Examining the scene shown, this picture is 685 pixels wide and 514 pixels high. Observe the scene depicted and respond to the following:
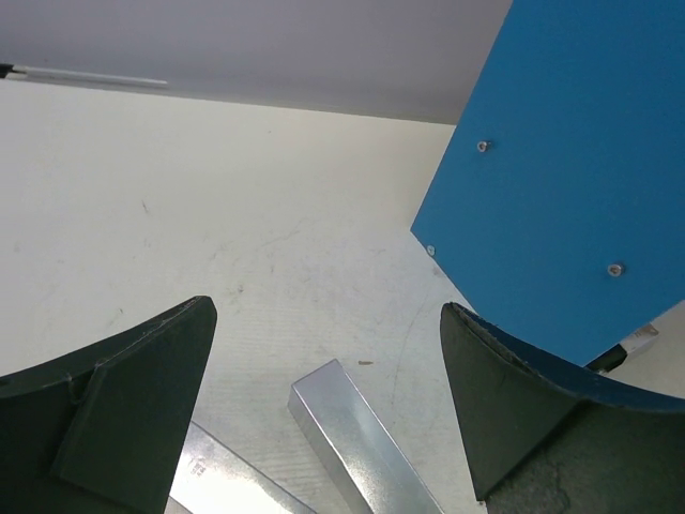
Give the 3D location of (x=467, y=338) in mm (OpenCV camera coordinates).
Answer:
(36, 22, 119)

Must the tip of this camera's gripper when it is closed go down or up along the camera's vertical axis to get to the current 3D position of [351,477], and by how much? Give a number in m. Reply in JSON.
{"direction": "down", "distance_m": 0.112}

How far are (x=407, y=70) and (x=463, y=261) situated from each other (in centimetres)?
32.7

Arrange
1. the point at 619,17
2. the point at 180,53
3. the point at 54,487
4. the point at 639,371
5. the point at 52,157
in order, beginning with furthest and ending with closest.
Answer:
the point at 180,53, the point at 52,157, the point at 639,371, the point at 619,17, the point at 54,487

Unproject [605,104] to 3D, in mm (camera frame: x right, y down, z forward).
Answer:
(155, -92, 243)

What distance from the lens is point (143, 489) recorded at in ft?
0.326

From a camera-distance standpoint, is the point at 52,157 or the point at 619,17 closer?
the point at 619,17

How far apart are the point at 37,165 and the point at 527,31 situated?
0.449 m

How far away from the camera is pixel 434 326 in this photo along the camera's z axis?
37.9 cm

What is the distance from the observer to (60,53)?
0.512m

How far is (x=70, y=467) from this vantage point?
2.83 inches

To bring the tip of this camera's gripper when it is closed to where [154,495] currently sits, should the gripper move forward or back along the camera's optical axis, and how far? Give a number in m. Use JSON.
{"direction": "back", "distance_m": 0.044}

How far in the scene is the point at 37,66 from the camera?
1.710 feet

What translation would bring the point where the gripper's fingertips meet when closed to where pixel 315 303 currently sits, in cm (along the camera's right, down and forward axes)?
(-1.7, 2.0, 22.2)

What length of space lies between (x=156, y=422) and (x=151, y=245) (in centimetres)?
30.5

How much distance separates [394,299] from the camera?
38.9 centimetres

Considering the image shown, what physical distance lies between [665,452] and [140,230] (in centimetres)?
40.8

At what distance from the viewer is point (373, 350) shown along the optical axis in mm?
353

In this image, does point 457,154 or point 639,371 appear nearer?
point 457,154

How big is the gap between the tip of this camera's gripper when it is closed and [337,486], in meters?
0.190

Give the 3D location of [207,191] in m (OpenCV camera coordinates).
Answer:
(-0.136, -0.072, 0.431)

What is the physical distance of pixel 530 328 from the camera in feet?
1.126

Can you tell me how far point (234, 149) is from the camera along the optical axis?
478 mm

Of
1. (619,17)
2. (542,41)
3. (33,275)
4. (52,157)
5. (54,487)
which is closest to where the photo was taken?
(54,487)

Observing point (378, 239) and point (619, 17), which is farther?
point (378, 239)

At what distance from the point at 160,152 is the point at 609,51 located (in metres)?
0.411

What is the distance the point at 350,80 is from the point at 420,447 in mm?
476
